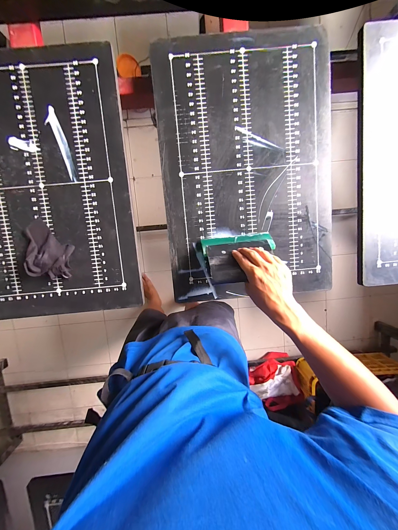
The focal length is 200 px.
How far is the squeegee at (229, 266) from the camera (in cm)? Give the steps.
Edges: (203, 257), (275, 249)
Physical size: about 15.9 cm
Size in pixels = sqrt((275 - 203)^2 + (257 - 249)^2) = 72 px
Depth = focal length * physical size / size in pixels = 200 * 15.9 / 72 = 44.2 cm
